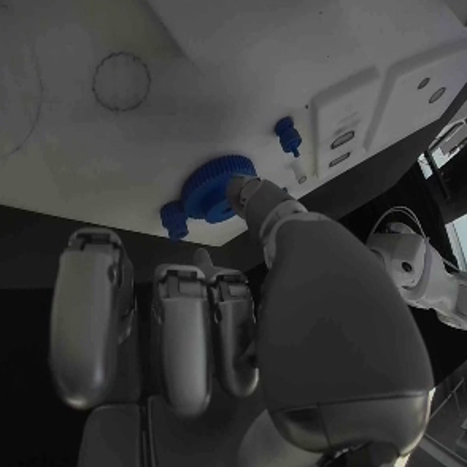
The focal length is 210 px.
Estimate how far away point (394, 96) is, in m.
0.14
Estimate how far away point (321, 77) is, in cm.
10.8
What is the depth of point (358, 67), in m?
0.11
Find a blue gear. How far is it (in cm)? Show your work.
Location: (202, 197)
Opposite edges: (198, 217), (232, 156)
Apparent span = sqrt((232 - 198)^2 + (217 - 156)^2) = 70 px
Physical span ≈ 4.7 cm
Distance from the camera = focal length * physical span / apparent span = 210 * 4.7 / 70 = 14.1 cm
